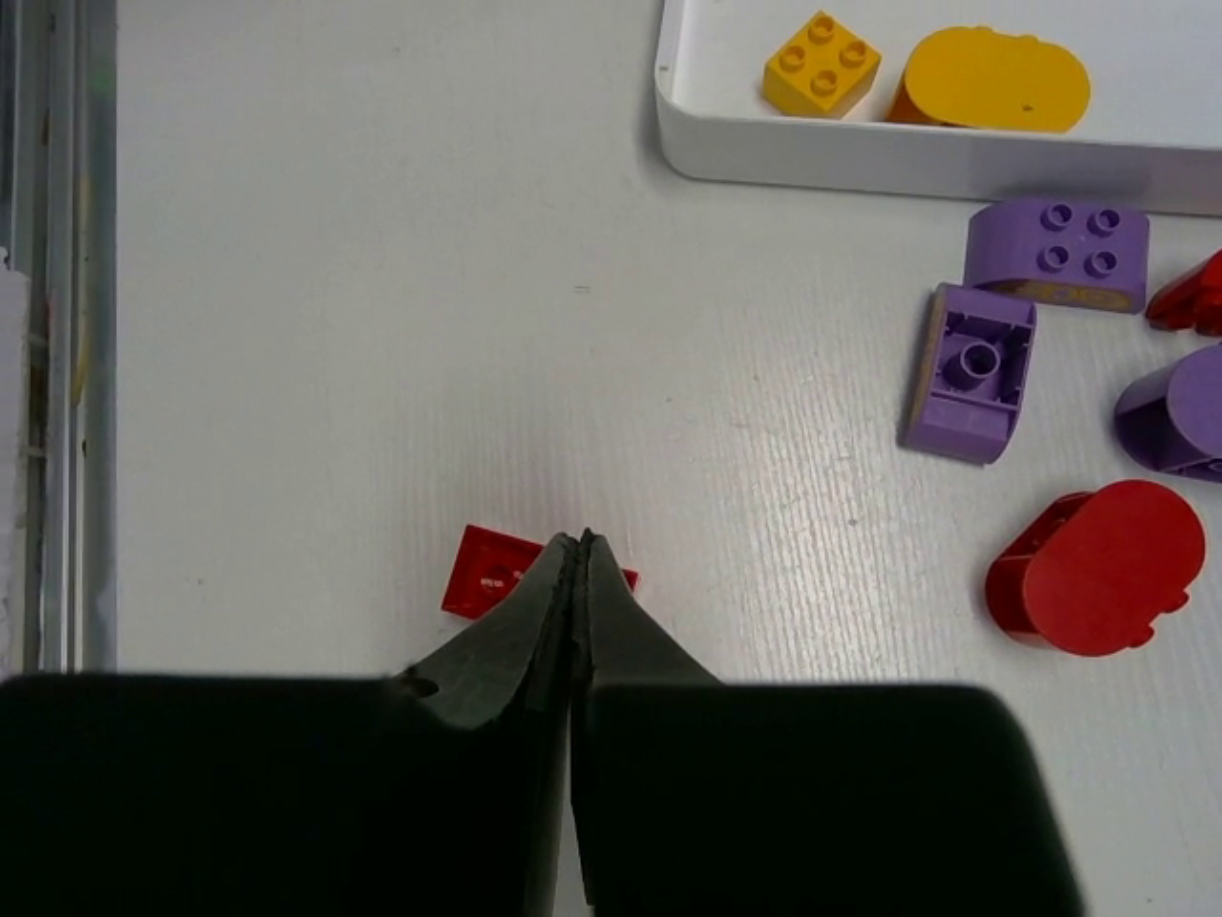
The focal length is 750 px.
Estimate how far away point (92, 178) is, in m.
0.34
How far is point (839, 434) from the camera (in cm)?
28.1
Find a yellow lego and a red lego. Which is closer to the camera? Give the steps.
Yellow lego: pixel (821, 75), depth ~ 28.1 cm
Red lego: pixel (1110, 558), depth ~ 23.4 cm
Comparison: 23.4 < 28.1
Closer to the camera: red lego
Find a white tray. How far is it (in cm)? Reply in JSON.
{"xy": [1142, 151], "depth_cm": 24.8}
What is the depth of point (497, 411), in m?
0.30
